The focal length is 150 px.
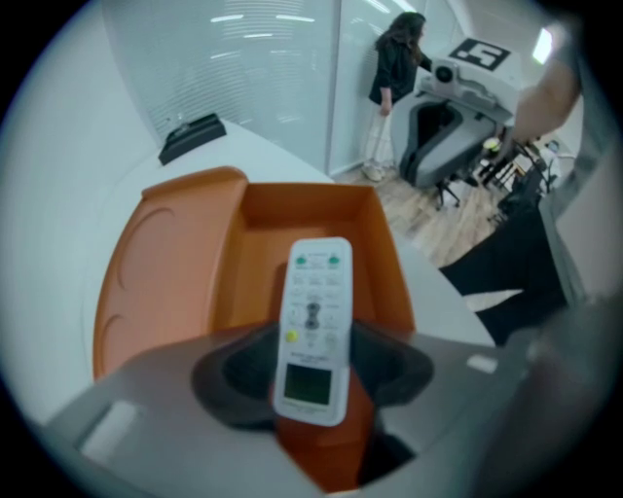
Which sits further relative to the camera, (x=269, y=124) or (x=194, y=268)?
(x=269, y=124)

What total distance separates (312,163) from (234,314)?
129.7 cm

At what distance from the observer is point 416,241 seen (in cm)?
105.8

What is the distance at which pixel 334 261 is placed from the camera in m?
0.102

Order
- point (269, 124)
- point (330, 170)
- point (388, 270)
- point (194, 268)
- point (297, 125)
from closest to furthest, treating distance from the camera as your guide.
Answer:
point (194, 268)
point (388, 270)
point (269, 124)
point (297, 125)
point (330, 170)

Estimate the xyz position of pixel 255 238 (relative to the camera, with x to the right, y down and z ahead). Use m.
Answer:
(-0.064, -0.012, 0.157)

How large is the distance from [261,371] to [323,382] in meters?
0.038

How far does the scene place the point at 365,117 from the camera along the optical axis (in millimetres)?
991

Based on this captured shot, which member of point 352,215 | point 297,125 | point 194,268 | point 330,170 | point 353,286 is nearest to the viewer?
point 194,268

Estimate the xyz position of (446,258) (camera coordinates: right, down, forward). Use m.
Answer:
(1.132, 0.072, 0.996)

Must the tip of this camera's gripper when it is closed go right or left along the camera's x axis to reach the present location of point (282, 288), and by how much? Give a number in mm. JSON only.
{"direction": "left", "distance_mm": 37}

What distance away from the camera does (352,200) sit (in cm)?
14.3

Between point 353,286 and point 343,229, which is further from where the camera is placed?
point 343,229

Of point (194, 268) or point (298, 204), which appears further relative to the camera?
point (298, 204)

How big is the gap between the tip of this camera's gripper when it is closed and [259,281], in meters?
0.069

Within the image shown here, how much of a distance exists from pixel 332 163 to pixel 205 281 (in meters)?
1.462

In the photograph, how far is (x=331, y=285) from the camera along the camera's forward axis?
0.320ft

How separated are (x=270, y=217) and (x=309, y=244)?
0.071 metres

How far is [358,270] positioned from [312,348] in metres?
0.089

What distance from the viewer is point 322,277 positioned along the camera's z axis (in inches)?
3.93

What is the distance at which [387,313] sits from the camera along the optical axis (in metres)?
0.104

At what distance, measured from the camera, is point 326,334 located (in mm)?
85

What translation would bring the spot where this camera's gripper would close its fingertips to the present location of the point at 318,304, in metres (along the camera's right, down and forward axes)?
(-0.004, -0.017, -0.016)

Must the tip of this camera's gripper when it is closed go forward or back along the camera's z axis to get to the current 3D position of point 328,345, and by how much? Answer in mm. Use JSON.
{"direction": "back", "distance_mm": 29}

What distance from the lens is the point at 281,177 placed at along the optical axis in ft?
0.729

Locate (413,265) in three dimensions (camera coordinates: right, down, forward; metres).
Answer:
(0.118, 0.018, 0.153)

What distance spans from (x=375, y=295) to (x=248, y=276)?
0.402ft
